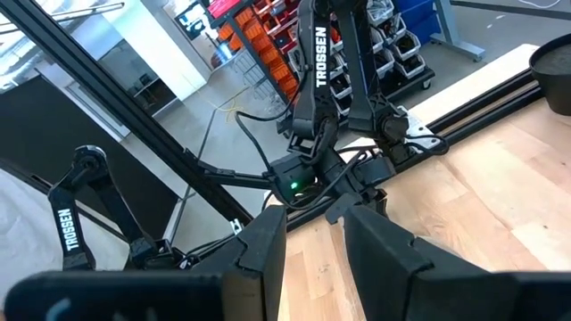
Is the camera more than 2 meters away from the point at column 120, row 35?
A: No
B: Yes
B
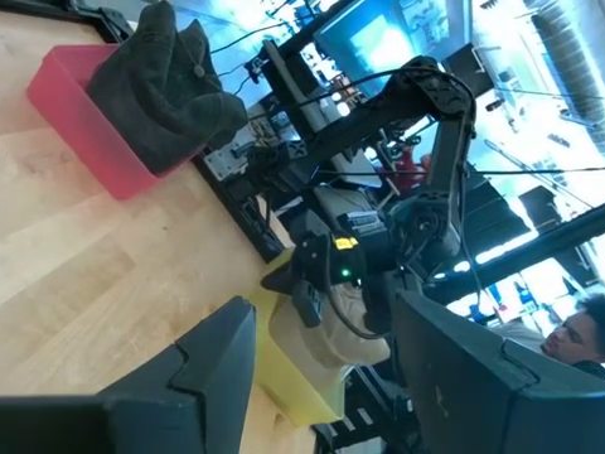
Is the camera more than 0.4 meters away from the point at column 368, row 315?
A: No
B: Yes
B
